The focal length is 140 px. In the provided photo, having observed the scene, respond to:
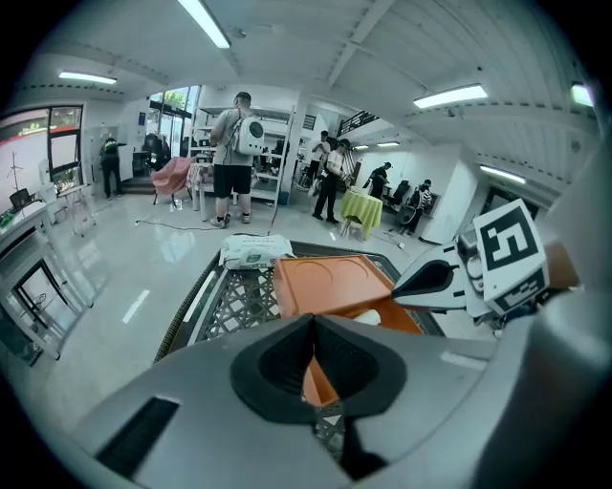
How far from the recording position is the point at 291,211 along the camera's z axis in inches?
110.08

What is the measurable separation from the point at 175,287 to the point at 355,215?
7.523ft

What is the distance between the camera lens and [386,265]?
534 mm

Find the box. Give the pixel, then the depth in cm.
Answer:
(330, 286), 27.4 cm

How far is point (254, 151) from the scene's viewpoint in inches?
52.81

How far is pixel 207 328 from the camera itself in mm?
208

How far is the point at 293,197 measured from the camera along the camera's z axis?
11.421ft

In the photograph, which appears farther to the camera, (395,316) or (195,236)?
(195,236)

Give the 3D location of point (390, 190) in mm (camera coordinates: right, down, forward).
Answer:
(2796, -1743, 4251)

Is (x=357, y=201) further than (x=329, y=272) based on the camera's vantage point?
Yes

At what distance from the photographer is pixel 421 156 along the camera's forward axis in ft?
10.464

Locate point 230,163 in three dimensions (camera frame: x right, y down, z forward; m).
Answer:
(-0.841, -0.883, 1.384)

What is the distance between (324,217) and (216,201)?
201.1 centimetres

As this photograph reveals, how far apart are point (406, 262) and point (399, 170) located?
364.8 centimetres

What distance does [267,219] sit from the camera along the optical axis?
2.261m

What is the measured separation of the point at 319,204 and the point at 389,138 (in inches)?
161.72

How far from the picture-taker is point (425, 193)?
267.2 centimetres
